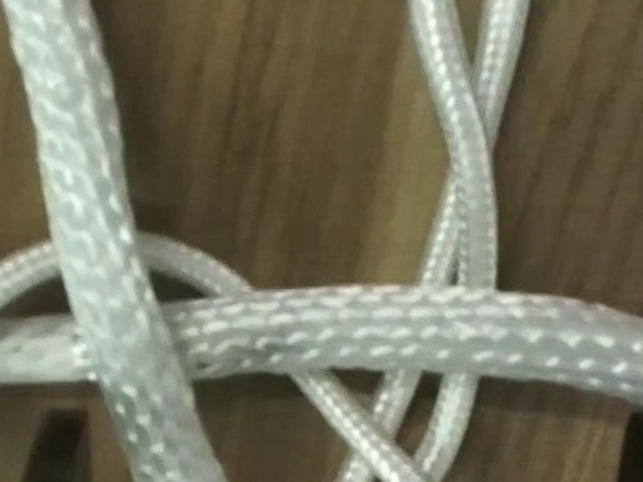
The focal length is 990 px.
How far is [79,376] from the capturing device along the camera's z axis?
0.162 m

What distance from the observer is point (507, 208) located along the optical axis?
17.7 centimetres

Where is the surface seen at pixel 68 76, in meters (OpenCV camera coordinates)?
(-0.039, -0.026, 0.151)

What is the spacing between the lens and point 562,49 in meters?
0.174

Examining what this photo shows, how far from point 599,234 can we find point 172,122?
0.249 feet

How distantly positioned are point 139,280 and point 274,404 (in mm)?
39

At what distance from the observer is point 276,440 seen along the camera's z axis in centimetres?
18.0

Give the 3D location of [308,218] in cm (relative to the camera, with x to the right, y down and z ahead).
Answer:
(-0.3, -0.4, 17.3)

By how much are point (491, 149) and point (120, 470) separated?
0.086 metres

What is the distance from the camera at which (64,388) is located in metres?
0.173

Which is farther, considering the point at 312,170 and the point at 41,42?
the point at 312,170

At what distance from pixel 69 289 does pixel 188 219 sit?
0.086 feet

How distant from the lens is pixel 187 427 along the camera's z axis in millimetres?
157

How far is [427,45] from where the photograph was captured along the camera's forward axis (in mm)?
169

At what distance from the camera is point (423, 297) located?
16.4cm

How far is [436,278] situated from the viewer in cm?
17.6

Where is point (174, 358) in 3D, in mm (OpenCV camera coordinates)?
(-24, 19, 157)

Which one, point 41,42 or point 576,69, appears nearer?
point 41,42

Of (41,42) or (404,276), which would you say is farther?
(404,276)
